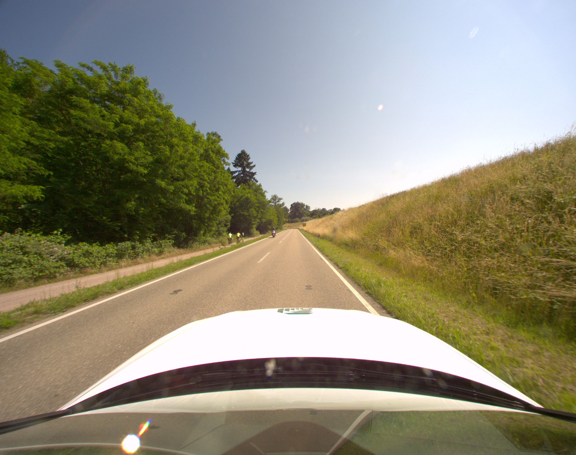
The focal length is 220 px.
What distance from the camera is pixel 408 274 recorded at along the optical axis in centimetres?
603

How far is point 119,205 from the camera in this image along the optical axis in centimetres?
1336

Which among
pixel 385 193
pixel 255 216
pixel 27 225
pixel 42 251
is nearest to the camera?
pixel 42 251

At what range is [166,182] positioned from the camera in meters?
15.0

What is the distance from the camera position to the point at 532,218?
5.22 metres

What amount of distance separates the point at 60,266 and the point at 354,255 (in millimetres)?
13139

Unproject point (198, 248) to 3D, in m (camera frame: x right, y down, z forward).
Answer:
(-9.35, 2.23, 21.57)

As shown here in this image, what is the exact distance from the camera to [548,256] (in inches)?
149

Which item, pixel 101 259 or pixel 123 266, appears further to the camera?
pixel 123 266

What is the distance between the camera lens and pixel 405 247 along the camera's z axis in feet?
27.1

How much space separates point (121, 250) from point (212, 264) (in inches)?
287

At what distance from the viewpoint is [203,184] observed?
64.2 ft

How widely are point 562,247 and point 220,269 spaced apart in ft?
28.1

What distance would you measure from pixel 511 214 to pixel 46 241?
16.9 meters

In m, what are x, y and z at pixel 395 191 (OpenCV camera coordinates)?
(11.08, -3.62, 23.00)

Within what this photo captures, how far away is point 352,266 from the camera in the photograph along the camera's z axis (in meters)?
7.33

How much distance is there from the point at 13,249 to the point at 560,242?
1662 cm

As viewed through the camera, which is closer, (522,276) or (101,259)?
(522,276)

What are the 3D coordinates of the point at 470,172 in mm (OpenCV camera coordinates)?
(9358, -2770, 11320)

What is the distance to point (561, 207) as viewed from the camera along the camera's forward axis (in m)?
4.70

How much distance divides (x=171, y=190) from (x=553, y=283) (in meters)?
16.9

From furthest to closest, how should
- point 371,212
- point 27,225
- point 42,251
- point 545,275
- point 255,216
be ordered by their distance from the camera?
point 255,216
point 371,212
point 27,225
point 42,251
point 545,275

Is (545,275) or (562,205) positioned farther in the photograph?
(562,205)
